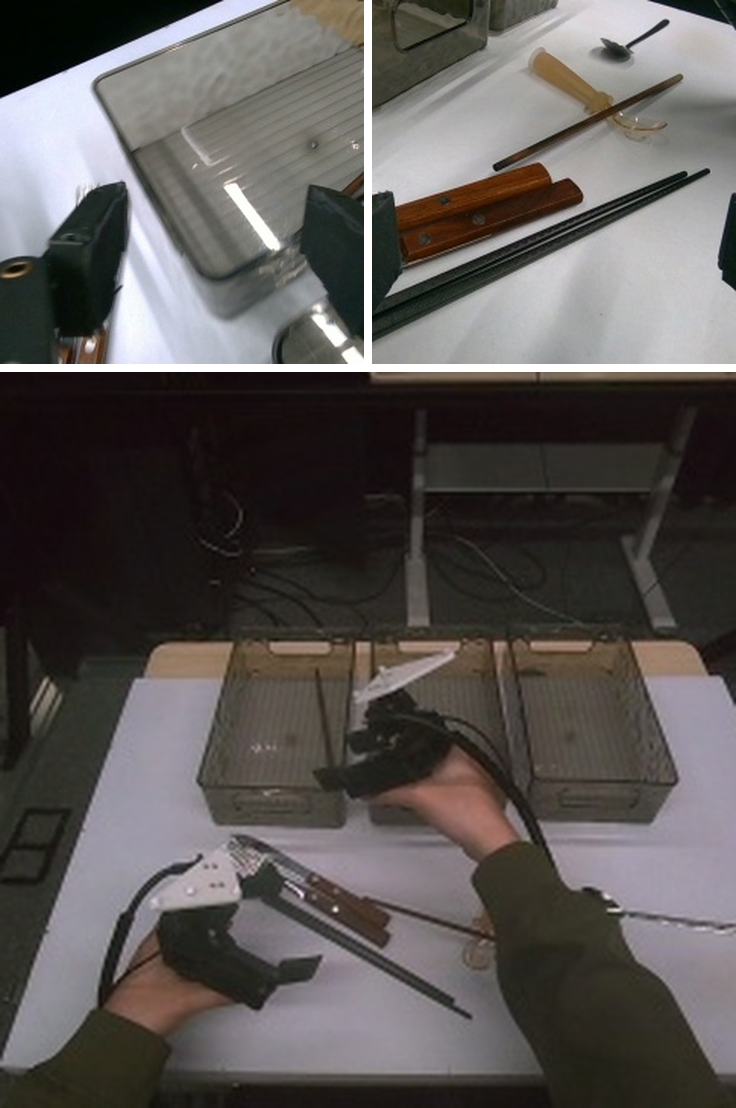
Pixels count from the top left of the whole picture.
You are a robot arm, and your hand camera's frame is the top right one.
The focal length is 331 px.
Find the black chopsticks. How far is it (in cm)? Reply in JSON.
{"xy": [573, 223], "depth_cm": 17.8}
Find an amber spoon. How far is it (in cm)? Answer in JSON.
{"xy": [580, 86], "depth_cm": 26.4}
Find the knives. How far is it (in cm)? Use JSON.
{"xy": [474, 208], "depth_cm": 16.6}
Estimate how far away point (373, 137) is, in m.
0.200
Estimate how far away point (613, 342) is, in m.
0.139
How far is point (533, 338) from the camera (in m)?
0.134
